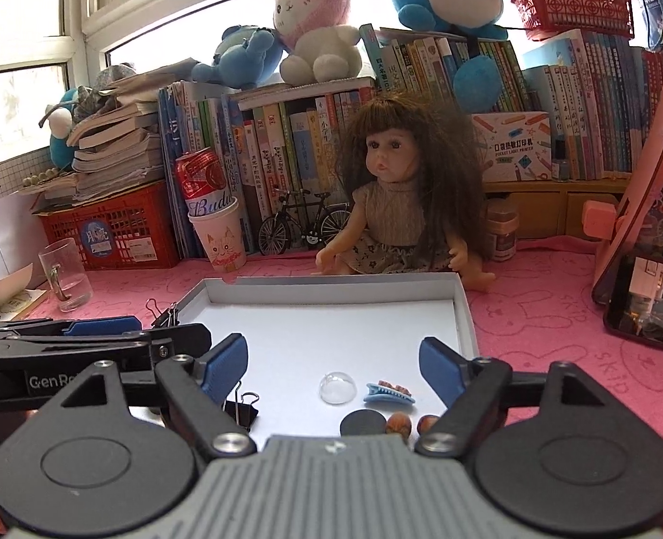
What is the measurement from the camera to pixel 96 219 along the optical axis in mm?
587

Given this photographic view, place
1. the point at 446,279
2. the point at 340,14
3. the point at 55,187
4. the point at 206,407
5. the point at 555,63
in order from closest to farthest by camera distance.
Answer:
1. the point at 206,407
2. the point at 446,279
3. the point at 555,63
4. the point at 340,14
5. the point at 55,187

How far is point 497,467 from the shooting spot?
1.88 inches

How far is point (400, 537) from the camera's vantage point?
3.7 cm

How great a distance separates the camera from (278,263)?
1.754 feet

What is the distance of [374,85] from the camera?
1.497 feet

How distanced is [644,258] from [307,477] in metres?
0.361

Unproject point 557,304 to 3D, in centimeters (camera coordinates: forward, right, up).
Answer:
(33.2, 24.4, -4.1)

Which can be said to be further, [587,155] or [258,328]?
[587,155]

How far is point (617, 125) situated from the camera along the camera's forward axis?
0.393m

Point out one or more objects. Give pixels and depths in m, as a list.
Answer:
- dome (337,388): 0.282 m
- small blue hair clip (387,391): 0.252 m
- tray (466,318): 0.288 m
- black clip (240,412): 0.251 m
- dark disc (363,424): 0.236 m

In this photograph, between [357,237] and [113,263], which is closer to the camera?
[357,237]

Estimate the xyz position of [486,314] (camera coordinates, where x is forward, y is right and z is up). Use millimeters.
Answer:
(345, 160, -48)

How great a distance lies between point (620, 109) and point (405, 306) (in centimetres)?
46.9

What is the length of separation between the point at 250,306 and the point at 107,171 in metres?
0.382

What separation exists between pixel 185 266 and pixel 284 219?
19.3 centimetres

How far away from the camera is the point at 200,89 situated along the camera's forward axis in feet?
1.669

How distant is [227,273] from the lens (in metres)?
0.531
